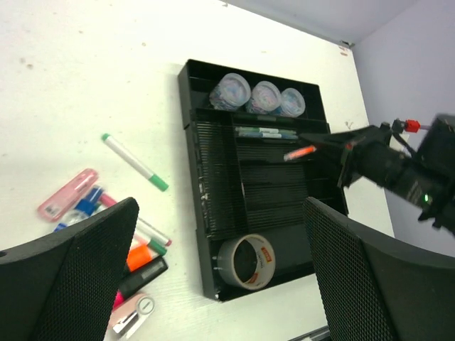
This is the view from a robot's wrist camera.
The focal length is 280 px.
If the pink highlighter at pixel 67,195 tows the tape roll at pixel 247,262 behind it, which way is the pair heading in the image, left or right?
Left
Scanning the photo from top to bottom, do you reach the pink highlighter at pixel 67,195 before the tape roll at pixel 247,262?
Yes
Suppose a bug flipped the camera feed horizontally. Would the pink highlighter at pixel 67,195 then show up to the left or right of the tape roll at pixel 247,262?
Right
